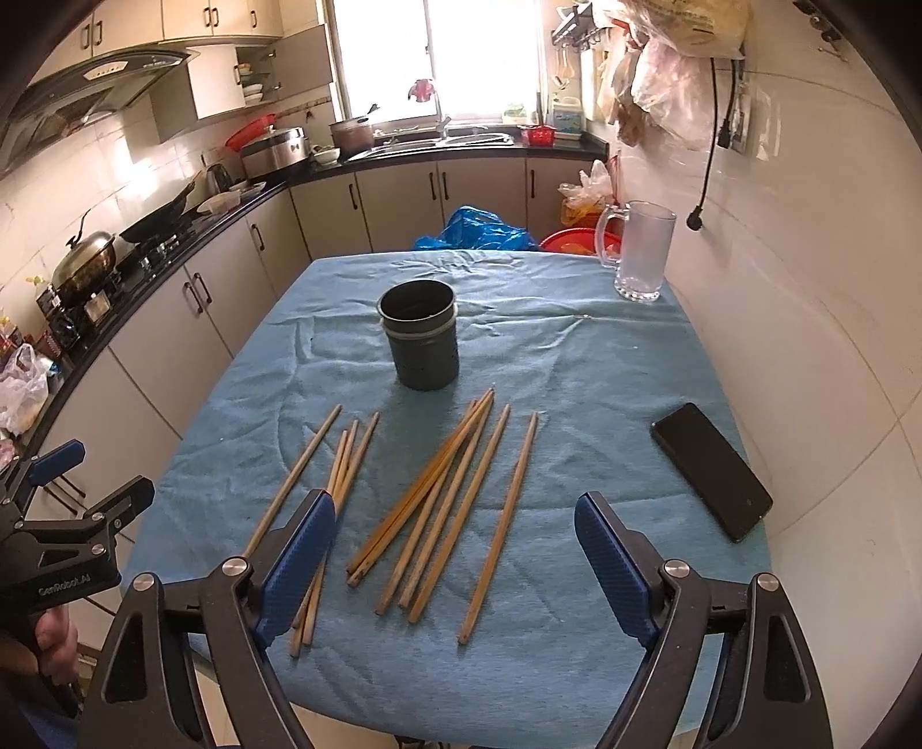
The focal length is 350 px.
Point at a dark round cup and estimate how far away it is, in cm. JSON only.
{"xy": [424, 340], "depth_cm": 34.9}
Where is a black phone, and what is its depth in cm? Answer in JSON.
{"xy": [712, 470], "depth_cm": 29.1}
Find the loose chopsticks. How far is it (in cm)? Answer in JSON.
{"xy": [446, 508], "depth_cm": 30.3}
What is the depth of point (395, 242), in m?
1.563
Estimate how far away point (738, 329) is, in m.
0.476
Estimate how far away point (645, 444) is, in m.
0.333
